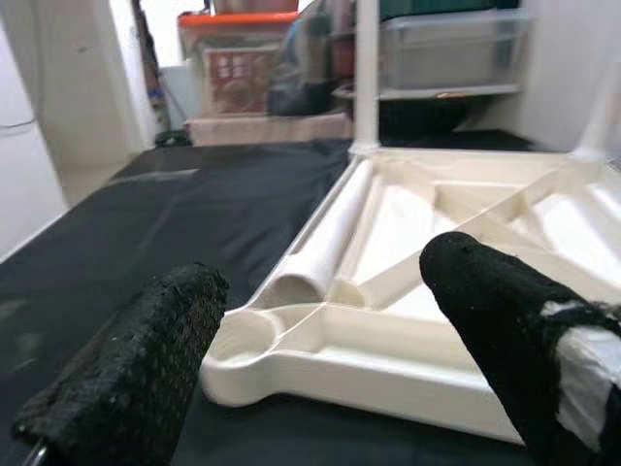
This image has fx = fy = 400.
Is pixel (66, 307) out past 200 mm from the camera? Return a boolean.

true

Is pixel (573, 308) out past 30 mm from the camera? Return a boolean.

true

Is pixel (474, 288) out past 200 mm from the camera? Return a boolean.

false

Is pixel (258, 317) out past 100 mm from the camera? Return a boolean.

true

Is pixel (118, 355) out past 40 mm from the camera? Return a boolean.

true

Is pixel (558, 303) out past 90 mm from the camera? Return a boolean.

false

